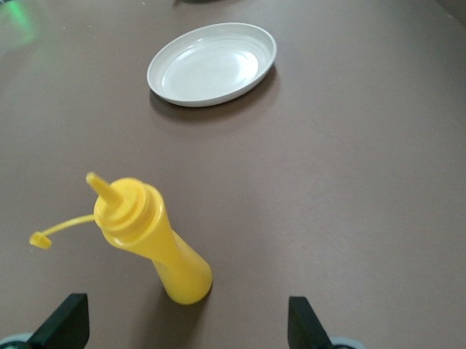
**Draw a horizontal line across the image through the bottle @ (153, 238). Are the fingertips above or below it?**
The fingertips appear below the bottle @ (153, 238) in the image.

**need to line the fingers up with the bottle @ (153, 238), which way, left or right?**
I'm going with left.

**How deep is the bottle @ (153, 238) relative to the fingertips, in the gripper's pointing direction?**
0.063 metres forward.

